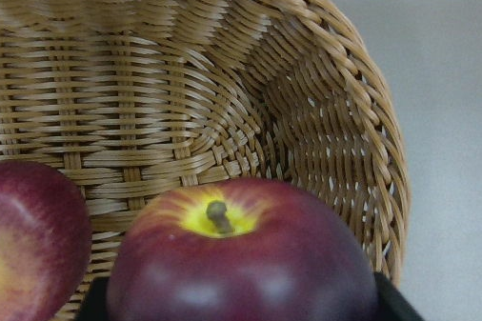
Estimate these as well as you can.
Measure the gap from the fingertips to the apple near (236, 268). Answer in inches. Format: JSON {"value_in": 2.0}
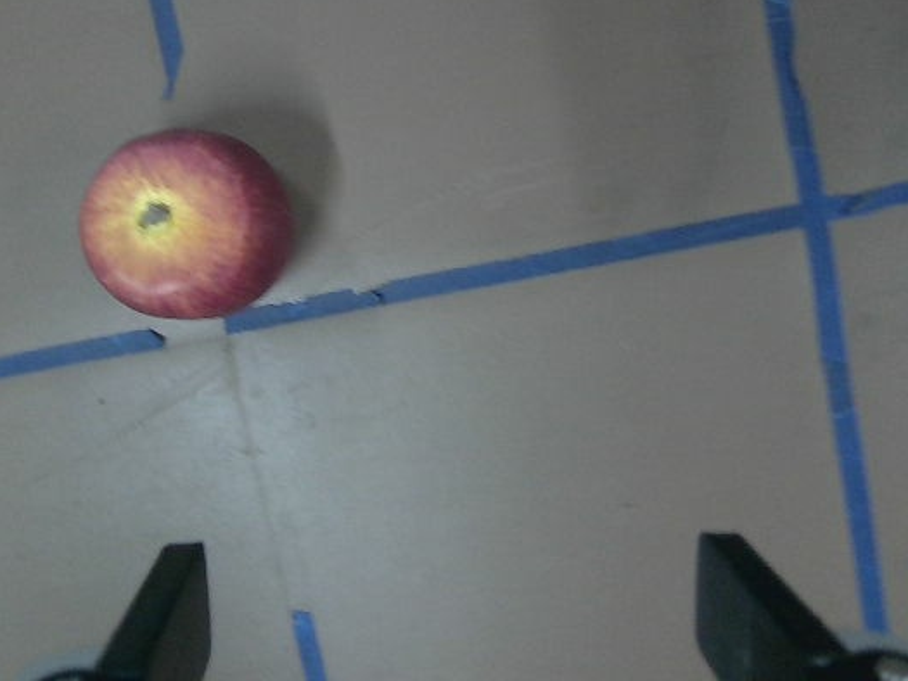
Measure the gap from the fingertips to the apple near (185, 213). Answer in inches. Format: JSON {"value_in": 6.8}
